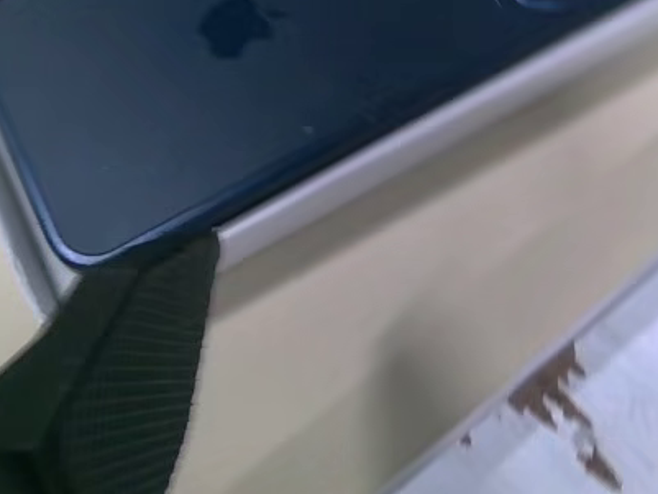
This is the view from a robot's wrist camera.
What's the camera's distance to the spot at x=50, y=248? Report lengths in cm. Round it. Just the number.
14
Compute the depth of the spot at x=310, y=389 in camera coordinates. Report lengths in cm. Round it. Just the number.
14
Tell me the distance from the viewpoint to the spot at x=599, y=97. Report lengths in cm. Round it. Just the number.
16
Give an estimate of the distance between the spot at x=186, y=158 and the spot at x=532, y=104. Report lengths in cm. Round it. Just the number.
8
